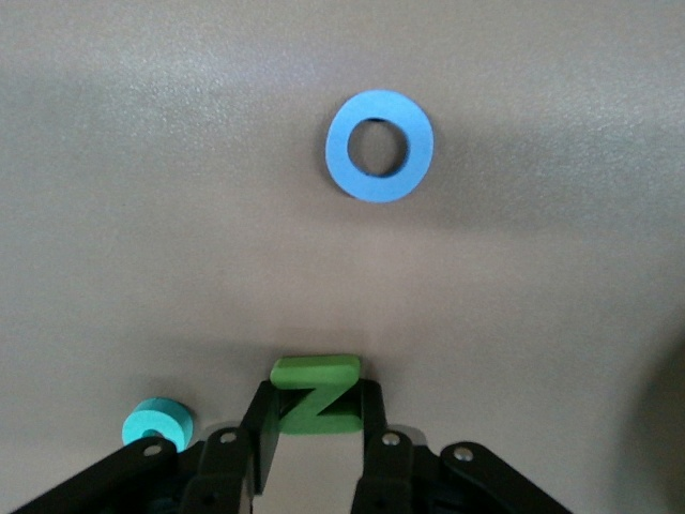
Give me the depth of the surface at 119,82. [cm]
12.8 cm.

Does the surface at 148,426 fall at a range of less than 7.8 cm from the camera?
Nope.

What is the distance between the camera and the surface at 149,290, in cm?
14.8 cm.

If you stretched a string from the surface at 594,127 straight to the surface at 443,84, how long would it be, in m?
0.048 m.

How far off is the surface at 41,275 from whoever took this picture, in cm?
14.8 cm.

